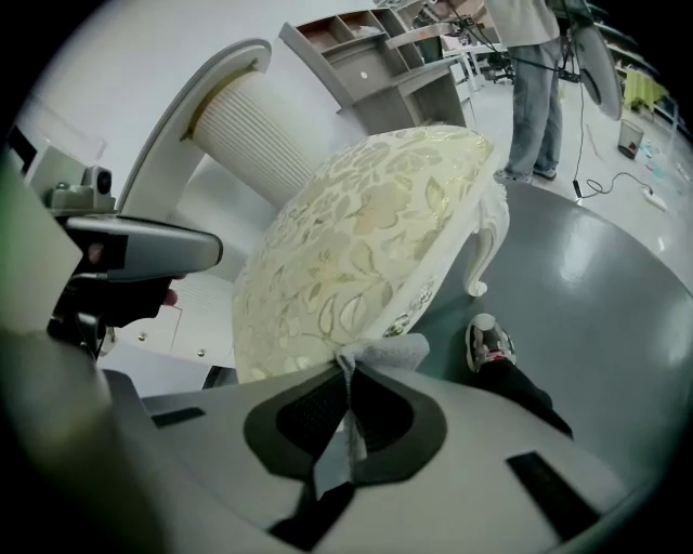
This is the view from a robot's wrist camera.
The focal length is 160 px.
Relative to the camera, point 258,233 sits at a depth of 85.2 cm.
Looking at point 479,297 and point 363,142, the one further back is point 479,297.
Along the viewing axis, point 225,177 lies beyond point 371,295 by 53.8 cm.
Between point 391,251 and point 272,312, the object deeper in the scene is point 272,312.
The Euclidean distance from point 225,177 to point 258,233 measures 34.6 cm.
